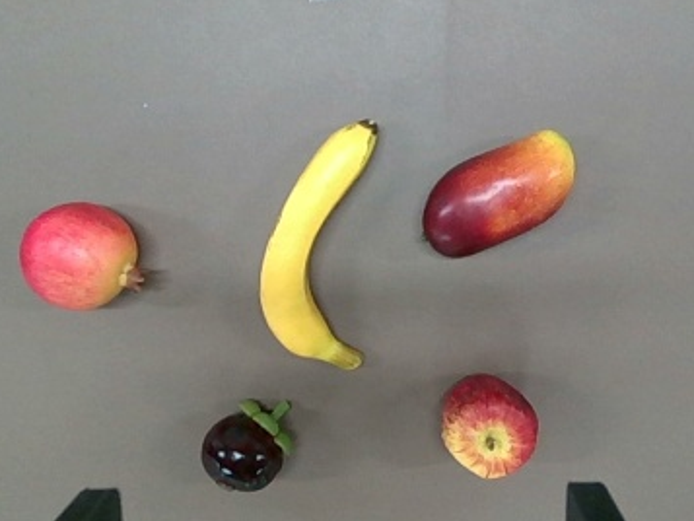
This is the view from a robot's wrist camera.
Q1. In 'from the camera, the banana is on the ___ of the apple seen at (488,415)', which option is correct, right or left?
A1. left

Q2. Copying the photo's arrangement of the apple and the banana onto a shelf, which side would the apple occupy, right or left?
A2. right

